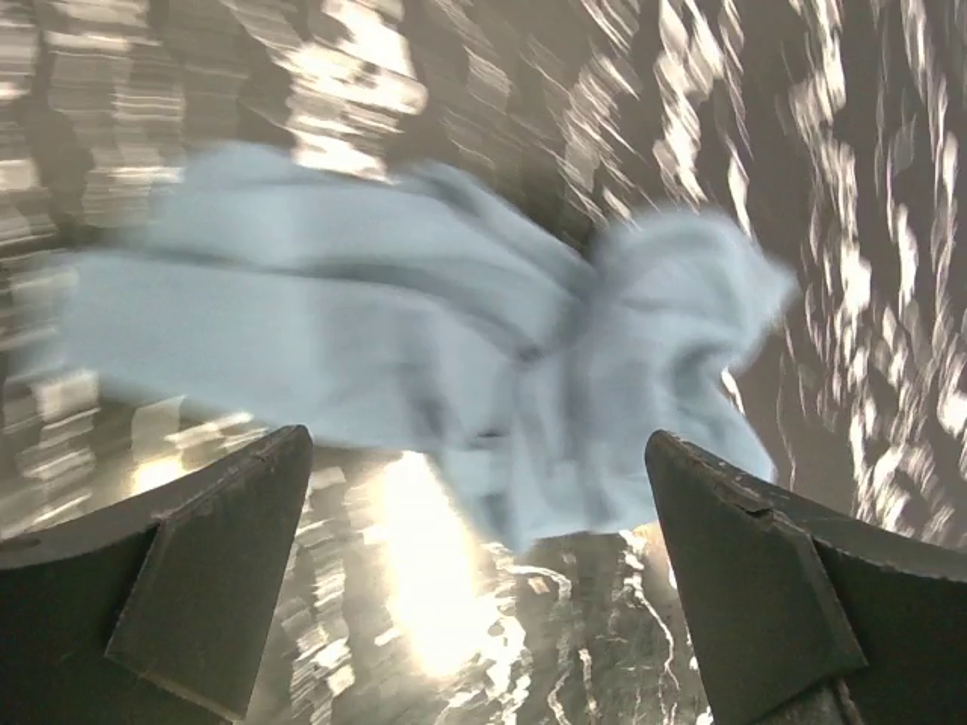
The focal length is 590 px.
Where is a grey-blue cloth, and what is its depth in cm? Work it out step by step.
Pixel: (404, 316)
Opposite edges: (76, 287), (731, 402)
Size in the image = sqrt((731 - 76)**2 + (402 - 287)**2) = 665 px
Physical size ~ 31.7 cm
Depth = focal length * physical size / size in the image = 590 * 31.7 / 665 = 28.1 cm
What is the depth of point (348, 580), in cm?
31.5
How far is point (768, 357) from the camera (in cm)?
39.2
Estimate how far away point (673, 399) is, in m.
0.270
